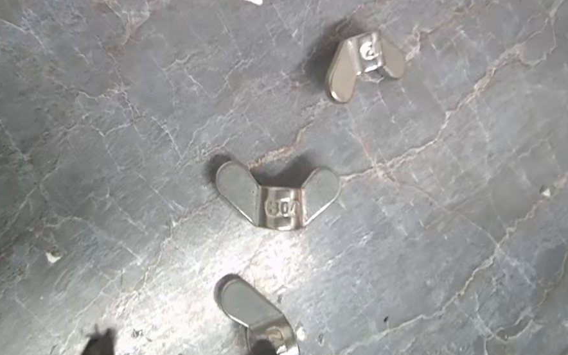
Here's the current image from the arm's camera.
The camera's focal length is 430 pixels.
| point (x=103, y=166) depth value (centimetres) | 16.6 |
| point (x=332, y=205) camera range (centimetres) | 21.7 |
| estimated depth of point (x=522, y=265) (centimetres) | 27.2 |
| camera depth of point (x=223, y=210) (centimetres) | 19.2 |
